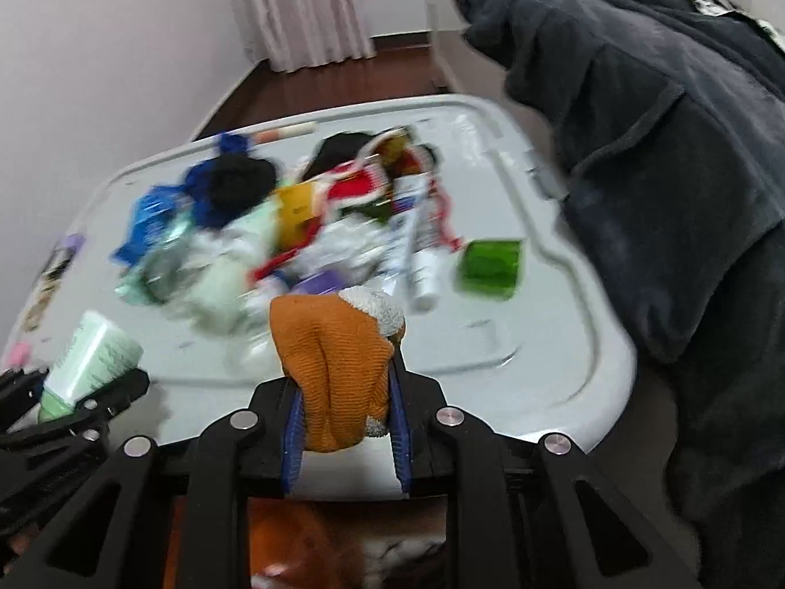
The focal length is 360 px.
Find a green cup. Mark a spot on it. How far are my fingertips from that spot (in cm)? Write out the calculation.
Where the fingertips would meet: pixel (351, 363), depth ≈ 12.9 cm
Green cup: pixel (489, 267), depth ≈ 22.6 cm
Forward = object depth - fingertip depth = 22.6 - 12.9 = 9.7 cm
Right of the fingertips ≈ 9.4 cm
Down from the fingertips ≈ -3.5 cm
Straight-line distance = sqrt(forward^2 + right^2 + down^2) = sqrt(9.7^2 + 9.4^2 + (-3.5)^2) = 14.0 cm
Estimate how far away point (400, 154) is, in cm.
28.2
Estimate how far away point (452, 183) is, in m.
0.32
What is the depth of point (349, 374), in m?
0.10
